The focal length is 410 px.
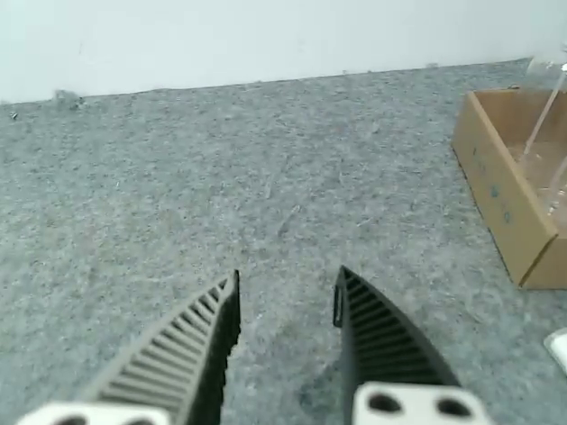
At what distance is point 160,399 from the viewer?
0.076m

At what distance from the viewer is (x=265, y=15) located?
0.393 meters

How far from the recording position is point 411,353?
88mm

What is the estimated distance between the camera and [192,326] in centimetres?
9.7

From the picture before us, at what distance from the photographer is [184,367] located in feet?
0.276

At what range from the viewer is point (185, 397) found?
0.251 ft

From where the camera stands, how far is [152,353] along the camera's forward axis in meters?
0.088

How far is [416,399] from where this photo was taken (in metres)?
0.071

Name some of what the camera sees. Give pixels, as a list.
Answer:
- box [510,195]
